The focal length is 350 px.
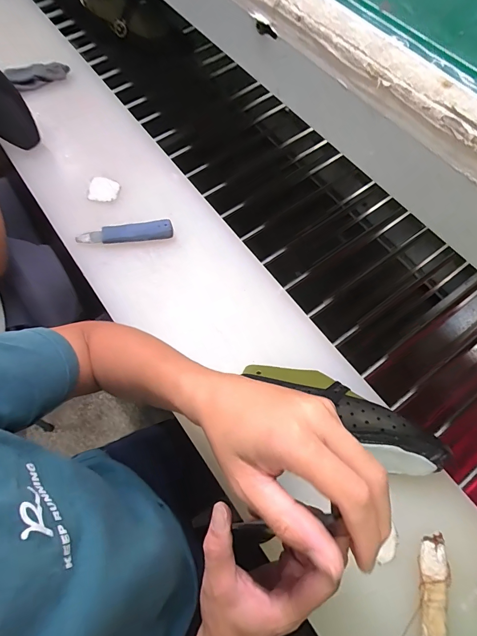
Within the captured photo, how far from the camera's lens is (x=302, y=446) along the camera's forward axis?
20.7cm

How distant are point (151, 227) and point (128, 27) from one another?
569 millimetres

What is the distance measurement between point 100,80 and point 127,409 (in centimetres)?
93.9

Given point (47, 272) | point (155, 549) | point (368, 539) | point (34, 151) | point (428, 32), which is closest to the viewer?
point (368, 539)

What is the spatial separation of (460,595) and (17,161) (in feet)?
3.019

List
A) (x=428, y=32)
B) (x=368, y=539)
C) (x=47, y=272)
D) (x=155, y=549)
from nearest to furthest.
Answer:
(x=368, y=539)
(x=428, y=32)
(x=155, y=549)
(x=47, y=272)

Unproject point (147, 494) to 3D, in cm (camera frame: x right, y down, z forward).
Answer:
(-12.8, 25.0, 50.1)

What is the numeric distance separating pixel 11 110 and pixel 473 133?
691 millimetres

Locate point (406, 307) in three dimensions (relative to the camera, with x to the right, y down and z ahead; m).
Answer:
(0.383, -0.023, 0.806)

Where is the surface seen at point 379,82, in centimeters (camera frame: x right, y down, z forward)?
(10.5, -17.6, 26.5)

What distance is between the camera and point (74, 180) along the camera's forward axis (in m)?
0.647

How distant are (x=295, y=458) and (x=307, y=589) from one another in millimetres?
149

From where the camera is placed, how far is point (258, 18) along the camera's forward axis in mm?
328

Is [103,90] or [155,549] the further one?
[103,90]

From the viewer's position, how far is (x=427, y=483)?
423mm

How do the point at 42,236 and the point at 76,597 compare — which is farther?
the point at 42,236

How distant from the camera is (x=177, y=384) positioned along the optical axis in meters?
0.303

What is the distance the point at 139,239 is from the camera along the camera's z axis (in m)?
0.582

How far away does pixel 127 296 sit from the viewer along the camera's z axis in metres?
0.558

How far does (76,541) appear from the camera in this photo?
0.971 ft

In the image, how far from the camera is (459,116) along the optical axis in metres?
0.241

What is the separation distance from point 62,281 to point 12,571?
0.645 meters
